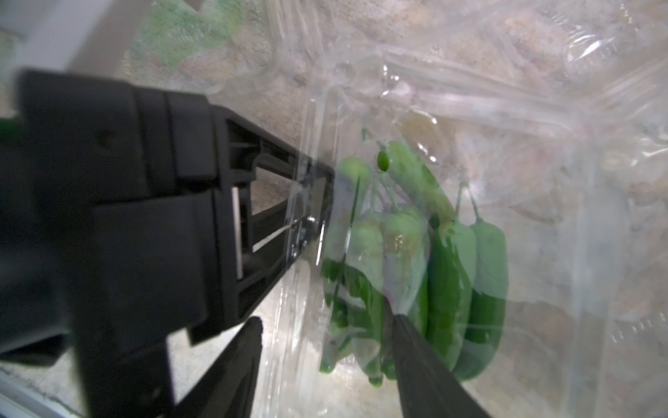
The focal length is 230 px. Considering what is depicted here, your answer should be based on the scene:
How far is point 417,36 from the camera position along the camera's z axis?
0.598ft

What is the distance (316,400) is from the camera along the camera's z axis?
160 mm

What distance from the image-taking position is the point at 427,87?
179mm

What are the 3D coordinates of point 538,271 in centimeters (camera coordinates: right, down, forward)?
(15.7, 4.9, 17.2)

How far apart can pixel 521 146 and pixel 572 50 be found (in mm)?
88

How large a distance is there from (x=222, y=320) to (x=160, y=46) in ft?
0.648

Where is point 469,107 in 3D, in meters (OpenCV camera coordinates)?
(0.110, -0.066, 0.179)

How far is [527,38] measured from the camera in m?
0.186

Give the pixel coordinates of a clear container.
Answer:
(470, 91)

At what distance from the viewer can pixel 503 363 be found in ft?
0.546

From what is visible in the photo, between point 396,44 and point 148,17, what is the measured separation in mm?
189

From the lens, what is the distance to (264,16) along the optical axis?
0.179 meters

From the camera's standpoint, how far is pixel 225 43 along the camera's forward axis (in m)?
0.177

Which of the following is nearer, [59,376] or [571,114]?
[59,376]

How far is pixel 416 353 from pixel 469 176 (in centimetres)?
14.3

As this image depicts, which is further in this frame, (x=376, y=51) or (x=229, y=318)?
(x=376, y=51)

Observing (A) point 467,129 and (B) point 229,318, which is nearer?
(B) point 229,318

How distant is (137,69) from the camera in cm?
17.3
